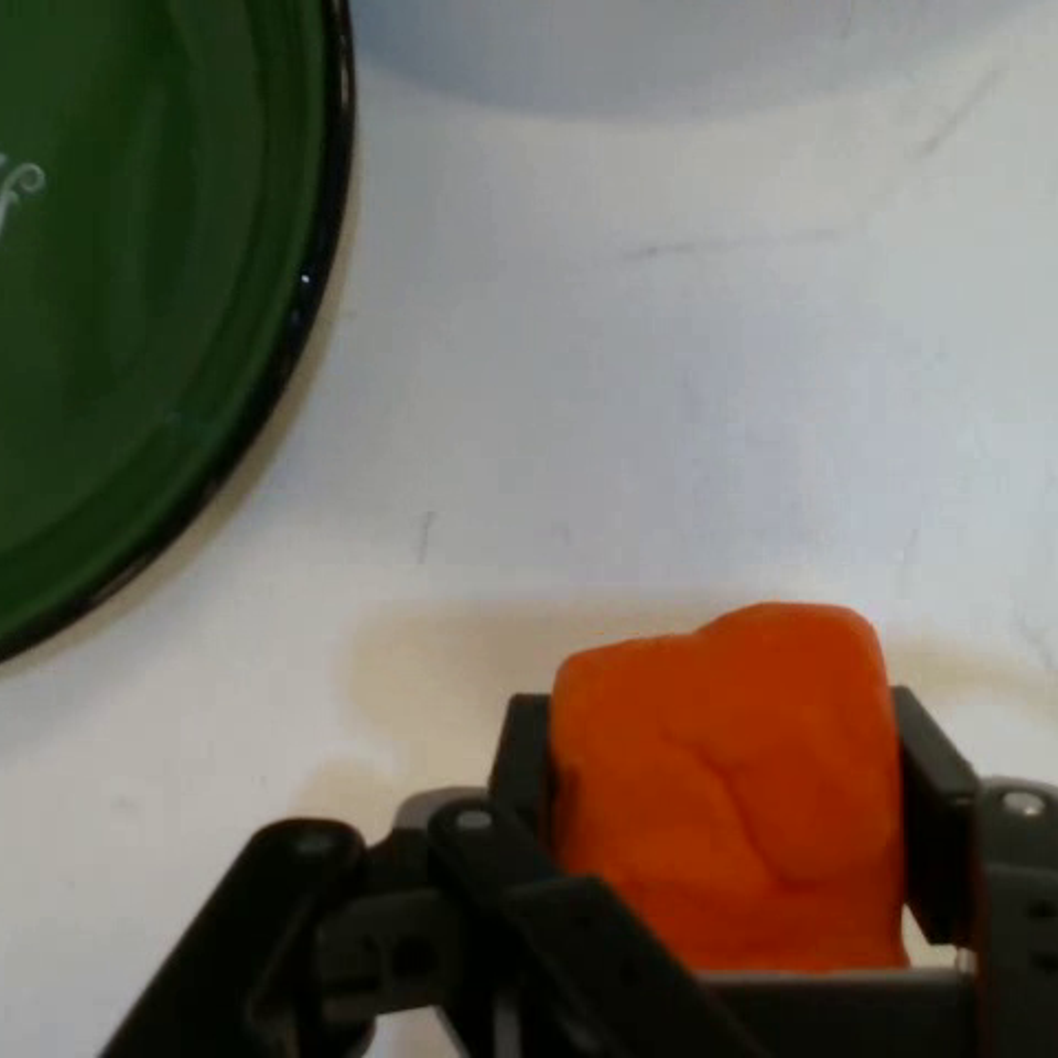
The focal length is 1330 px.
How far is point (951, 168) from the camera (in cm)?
25.1
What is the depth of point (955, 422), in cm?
24.9
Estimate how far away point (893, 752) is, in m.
0.157
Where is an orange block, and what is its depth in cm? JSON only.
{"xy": [724, 754], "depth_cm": 15.7}
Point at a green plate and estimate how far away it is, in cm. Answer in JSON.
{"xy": [49, 221], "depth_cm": 27.9}
